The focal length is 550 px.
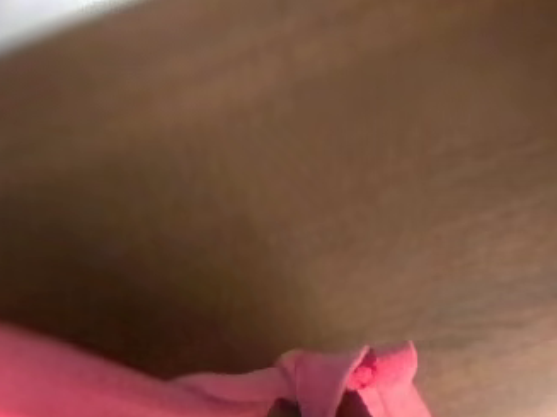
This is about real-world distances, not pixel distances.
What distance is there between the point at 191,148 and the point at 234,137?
4.2 cm

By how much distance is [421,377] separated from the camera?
1.454 feet

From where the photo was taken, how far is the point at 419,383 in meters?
0.44

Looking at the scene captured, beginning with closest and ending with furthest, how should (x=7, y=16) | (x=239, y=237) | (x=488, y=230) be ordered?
1. (x=488, y=230)
2. (x=239, y=237)
3. (x=7, y=16)

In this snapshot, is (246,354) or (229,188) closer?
(246,354)

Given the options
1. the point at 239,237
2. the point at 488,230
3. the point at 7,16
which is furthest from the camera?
the point at 7,16

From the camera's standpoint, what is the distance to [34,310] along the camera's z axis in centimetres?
51.9

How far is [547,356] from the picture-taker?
42.7 centimetres

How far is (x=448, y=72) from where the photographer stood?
1.606 ft

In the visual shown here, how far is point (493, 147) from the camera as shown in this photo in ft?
1.54

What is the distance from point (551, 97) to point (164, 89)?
0.35m

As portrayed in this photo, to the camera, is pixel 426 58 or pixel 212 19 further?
pixel 212 19

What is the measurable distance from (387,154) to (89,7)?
331 mm

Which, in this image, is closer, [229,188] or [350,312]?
[350,312]

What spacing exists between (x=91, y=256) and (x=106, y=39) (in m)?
0.22

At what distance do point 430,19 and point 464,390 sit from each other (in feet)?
1.08

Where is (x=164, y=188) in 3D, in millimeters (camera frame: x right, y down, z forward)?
(-104, -19, 519)

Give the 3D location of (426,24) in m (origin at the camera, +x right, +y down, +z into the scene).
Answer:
(0.138, -0.170, 0.502)

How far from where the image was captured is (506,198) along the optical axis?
18.01 inches

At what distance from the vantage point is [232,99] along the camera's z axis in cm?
52.4

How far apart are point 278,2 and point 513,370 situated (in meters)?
0.39

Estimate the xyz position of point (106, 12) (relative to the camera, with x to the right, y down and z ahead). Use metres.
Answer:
(-0.172, -0.197, 0.569)

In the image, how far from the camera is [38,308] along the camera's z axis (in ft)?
1.70
